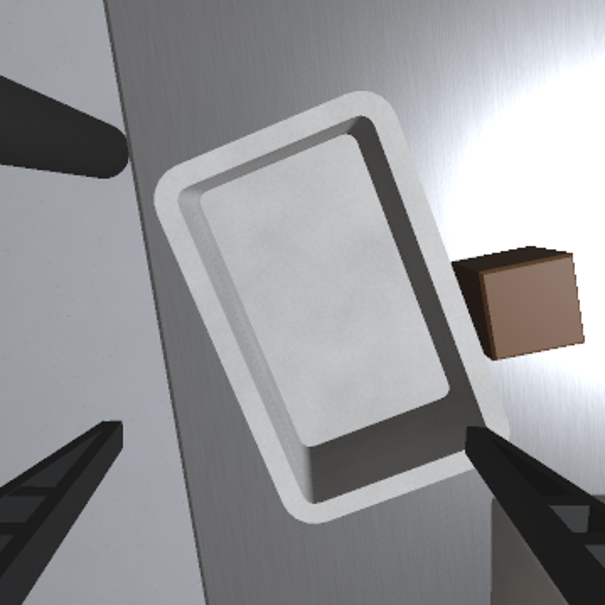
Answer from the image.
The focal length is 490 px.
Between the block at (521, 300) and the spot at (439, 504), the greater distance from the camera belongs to the spot at (439, 504).
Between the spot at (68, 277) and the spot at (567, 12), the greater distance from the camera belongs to the spot at (68, 277).
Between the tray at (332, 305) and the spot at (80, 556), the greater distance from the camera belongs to the spot at (80, 556).
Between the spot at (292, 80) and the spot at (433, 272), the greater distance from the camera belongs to the spot at (292, 80).
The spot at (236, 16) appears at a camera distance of 6.0in.
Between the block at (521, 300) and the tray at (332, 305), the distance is 2.3in.
